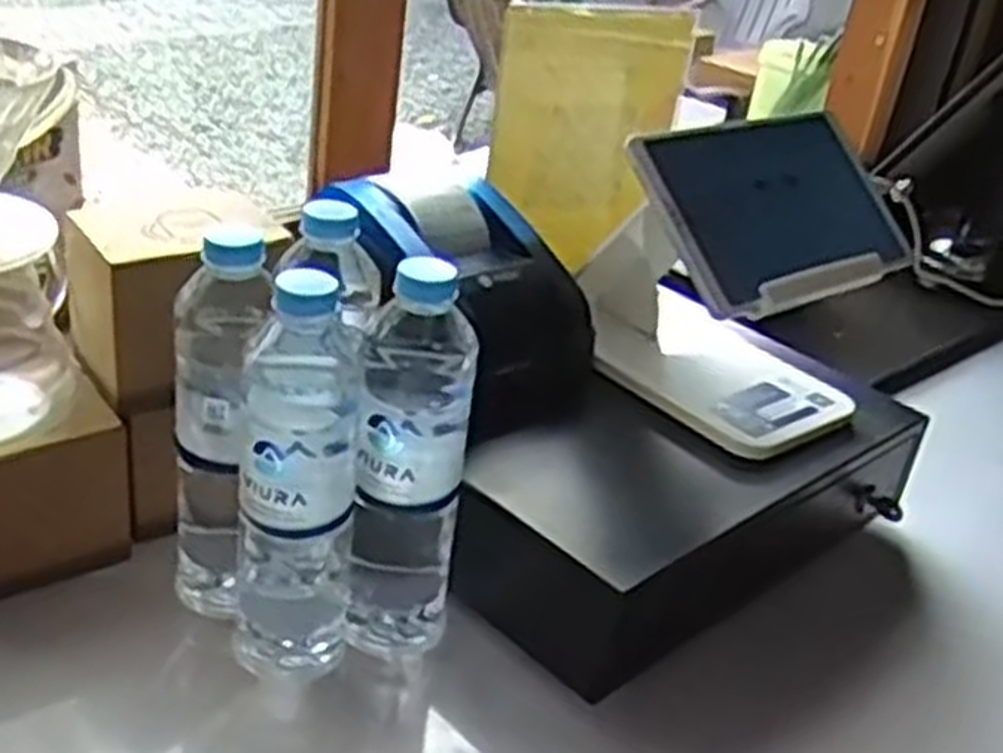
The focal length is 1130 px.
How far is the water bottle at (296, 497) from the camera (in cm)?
60.8
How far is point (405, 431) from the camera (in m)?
0.603
